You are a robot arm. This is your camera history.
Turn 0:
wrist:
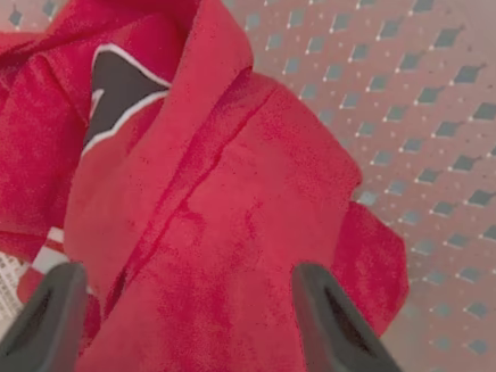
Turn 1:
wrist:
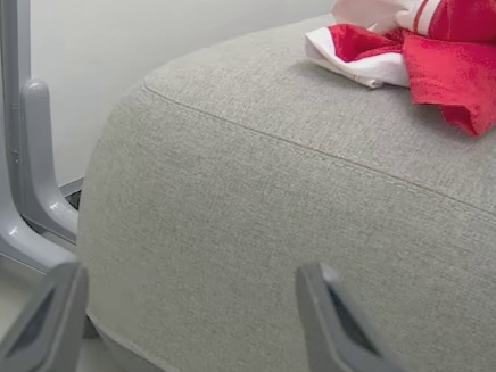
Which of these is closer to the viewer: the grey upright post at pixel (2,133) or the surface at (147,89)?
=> The surface at (147,89)
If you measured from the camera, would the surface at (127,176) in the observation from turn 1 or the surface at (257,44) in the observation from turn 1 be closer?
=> The surface at (127,176) in the observation from turn 1
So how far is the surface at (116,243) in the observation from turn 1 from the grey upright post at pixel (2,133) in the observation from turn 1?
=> 27.1 centimetres
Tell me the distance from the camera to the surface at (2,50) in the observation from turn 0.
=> 17.9 centimetres
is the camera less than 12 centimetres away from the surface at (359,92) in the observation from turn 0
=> No
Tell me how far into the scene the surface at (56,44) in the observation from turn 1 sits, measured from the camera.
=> 65.9 centimetres
